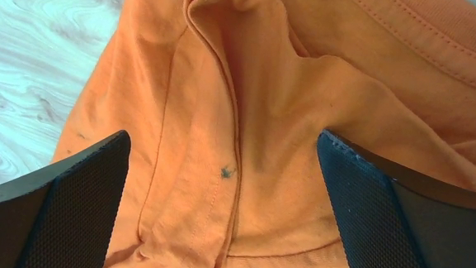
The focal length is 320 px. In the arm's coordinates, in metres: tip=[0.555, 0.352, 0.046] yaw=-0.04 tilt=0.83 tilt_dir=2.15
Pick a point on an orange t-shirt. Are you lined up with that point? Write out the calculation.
Orange t-shirt: pixel (232, 59)
Where the gripper would land if lowered straight down: (233, 133)
Gap right in the picture ≈ -0.002 m
Gap up in the picture ≈ 0.035 m
Picture right, in the arm's axes = (cos(yaw), sin(yaw)) = (cos(-0.04), sin(-0.04)) = (0.999, -0.040)
Picture up, in the arm's axes = (-sin(yaw), cos(yaw)) = (0.040, 0.999)
Move = gap right * picture right + gap up * picture up = -0.002 * (0.999, -0.040) + 0.035 * (0.040, 0.999) = (-0.001, 0.035) m
Target = tip + move = (0.555, 0.352) + (-0.001, 0.035) = (0.554, 0.387) m
Length of the move = sqrt((-0.001)^2 + 0.035^2) = 0.035 m
Lined up (within 0.02 m)? 0.035 >= 0.02, so no
